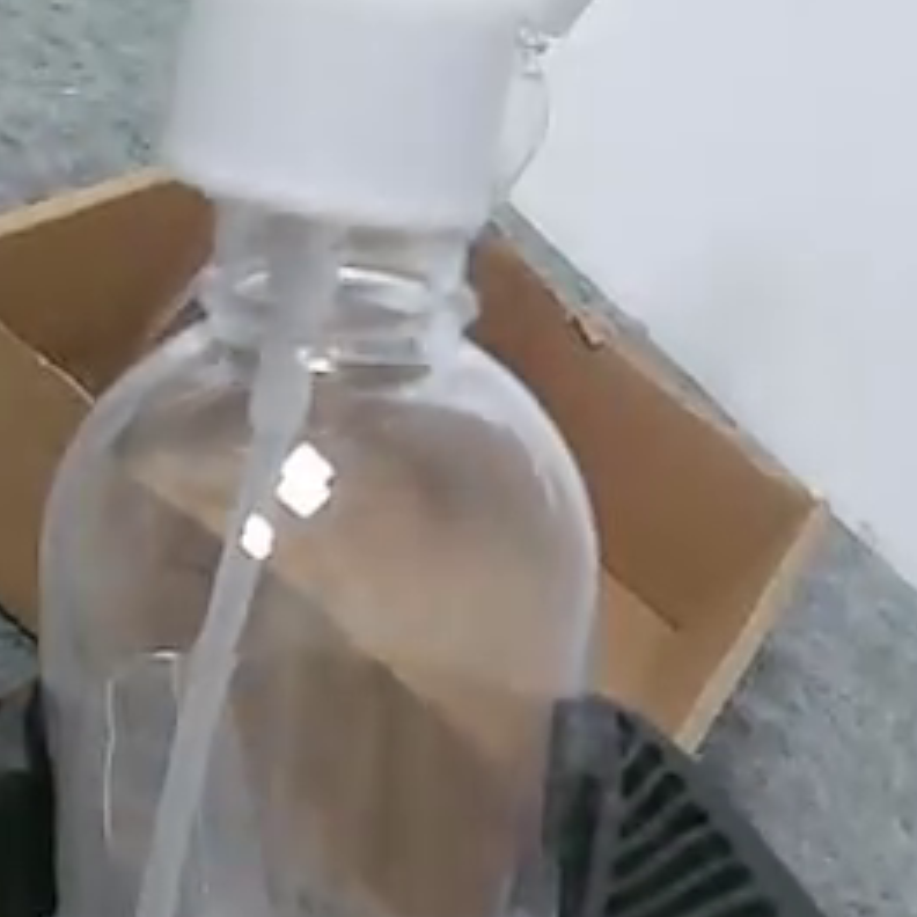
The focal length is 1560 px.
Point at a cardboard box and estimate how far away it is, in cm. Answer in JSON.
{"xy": [43, 300], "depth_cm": 30.3}
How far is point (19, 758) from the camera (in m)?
0.122
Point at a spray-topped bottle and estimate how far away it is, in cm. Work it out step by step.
Pixel: (321, 613)
Edge pixels: (93, 412), (555, 430)
Span in pixels = √((555 − 93)² + (430 − 412)²) = 462 px
Real span ≈ 3.8 cm
Distance = focal length × real span ÷ span in pixels = 1560 × 3.8 ÷ 462 = 12.8 cm
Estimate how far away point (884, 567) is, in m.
0.466
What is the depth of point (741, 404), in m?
0.491
